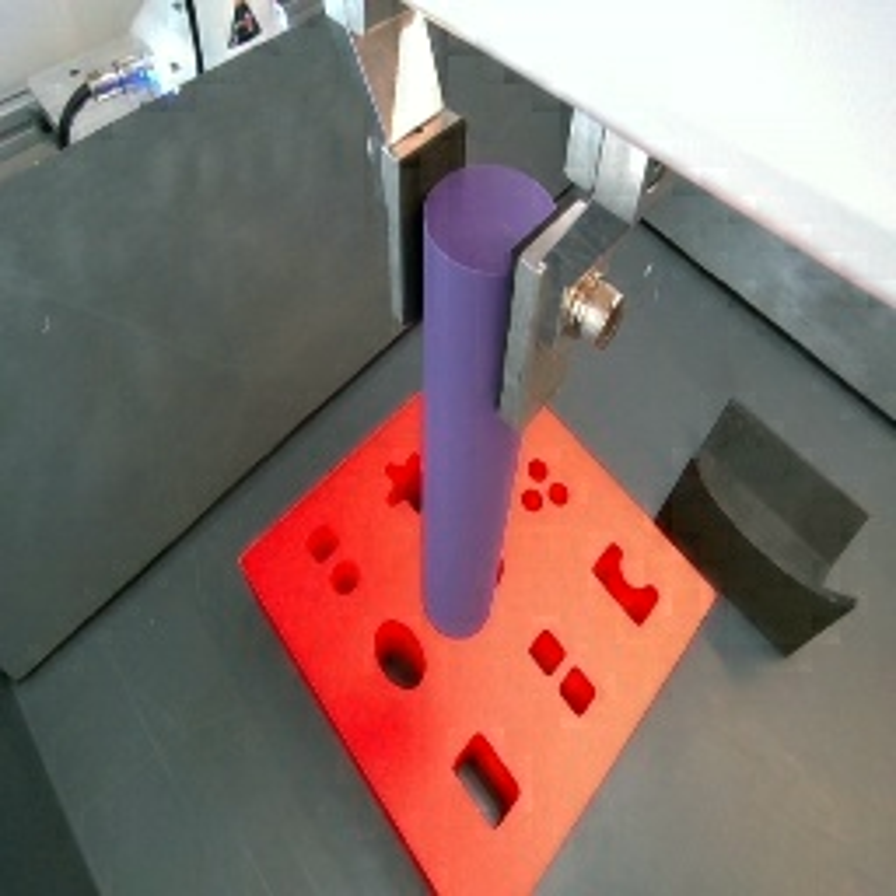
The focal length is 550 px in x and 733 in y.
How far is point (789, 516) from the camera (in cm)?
43.8
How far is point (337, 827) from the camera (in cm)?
33.8
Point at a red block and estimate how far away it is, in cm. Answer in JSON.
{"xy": [530, 687], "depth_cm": 33.3}
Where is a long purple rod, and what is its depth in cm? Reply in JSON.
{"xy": [467, 421], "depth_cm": 15.7}
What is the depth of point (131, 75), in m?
0.557
